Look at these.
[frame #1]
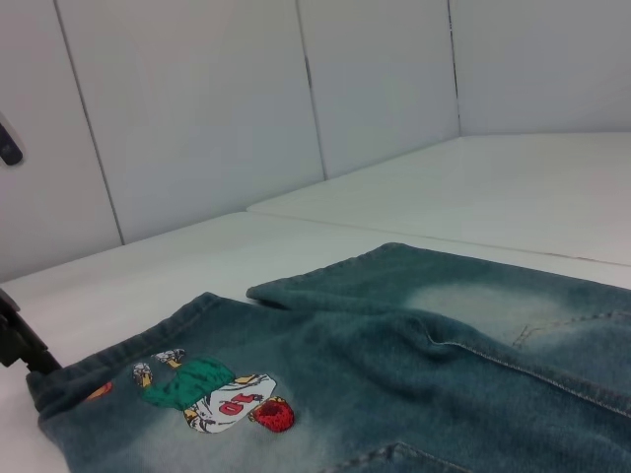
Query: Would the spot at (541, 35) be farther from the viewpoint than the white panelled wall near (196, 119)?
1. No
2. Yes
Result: 2
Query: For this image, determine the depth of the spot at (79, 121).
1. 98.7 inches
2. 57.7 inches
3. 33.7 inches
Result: 3
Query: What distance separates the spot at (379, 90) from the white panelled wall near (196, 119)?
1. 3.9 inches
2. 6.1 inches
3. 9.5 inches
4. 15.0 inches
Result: 4
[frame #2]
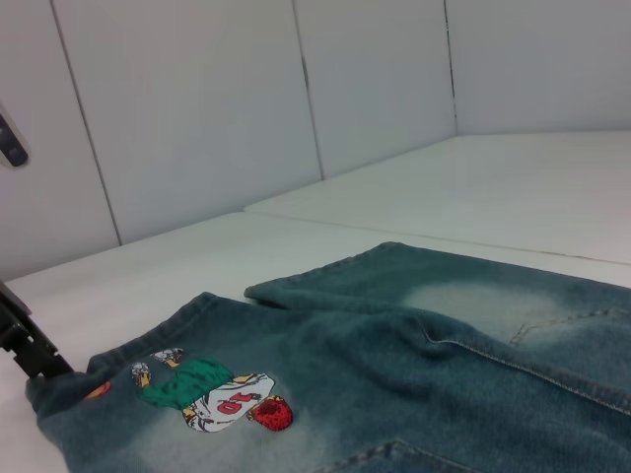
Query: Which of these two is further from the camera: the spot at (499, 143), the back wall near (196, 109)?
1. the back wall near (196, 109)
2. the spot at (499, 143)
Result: 2
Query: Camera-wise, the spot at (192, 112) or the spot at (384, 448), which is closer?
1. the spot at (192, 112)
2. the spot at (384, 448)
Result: 2
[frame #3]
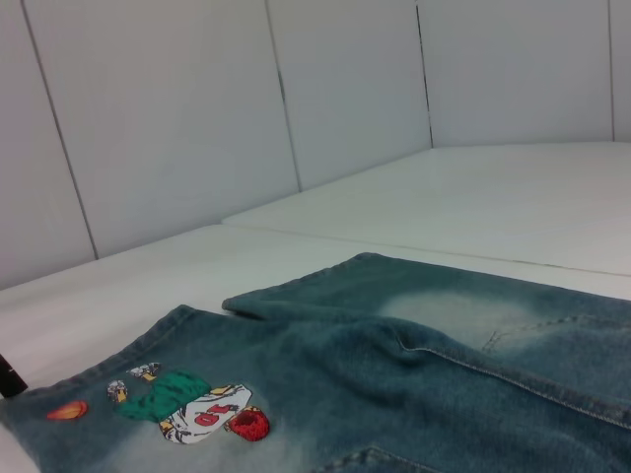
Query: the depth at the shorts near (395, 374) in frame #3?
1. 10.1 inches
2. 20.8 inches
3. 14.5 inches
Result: 3
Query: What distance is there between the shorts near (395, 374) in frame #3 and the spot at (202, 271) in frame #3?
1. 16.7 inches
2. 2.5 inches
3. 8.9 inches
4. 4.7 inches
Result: 1
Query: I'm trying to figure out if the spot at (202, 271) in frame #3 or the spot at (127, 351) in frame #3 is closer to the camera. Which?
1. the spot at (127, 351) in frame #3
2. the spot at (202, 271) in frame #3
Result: 1
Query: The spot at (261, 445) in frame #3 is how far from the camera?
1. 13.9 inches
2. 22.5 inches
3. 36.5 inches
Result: 1
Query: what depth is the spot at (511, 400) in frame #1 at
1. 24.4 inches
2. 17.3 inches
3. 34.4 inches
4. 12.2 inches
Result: 4
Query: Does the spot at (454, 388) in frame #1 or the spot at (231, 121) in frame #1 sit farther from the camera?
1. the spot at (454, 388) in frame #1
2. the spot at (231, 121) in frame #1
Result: 2
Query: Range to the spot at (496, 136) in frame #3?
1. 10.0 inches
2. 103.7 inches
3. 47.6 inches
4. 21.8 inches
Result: 3
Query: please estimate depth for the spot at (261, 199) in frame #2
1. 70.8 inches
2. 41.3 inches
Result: 2
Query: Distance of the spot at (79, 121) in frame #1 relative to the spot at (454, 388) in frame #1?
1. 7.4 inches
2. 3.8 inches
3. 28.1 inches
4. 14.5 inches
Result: 3
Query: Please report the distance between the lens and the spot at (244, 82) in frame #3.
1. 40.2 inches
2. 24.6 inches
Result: 1
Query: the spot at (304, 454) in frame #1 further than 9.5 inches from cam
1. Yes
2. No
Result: 1
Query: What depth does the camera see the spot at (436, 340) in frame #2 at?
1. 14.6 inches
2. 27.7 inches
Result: 1
